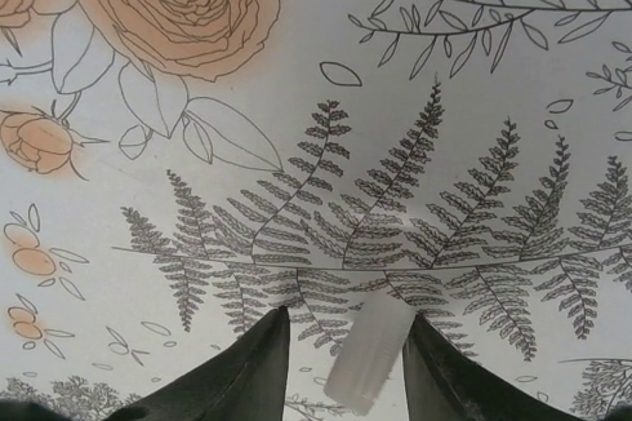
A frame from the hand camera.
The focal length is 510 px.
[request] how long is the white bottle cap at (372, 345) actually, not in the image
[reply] Lengthwise, the white bottle cap at (372, 345) comes in at around 0.035 metres.
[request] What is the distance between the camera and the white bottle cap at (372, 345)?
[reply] The white bottle cap at (372, 345) sits 0.148 metres from the camera.
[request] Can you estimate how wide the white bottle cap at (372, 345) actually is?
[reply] A gripper closing on the white bottle cap at (372, 345) needs an opening of about 0.016 metres.
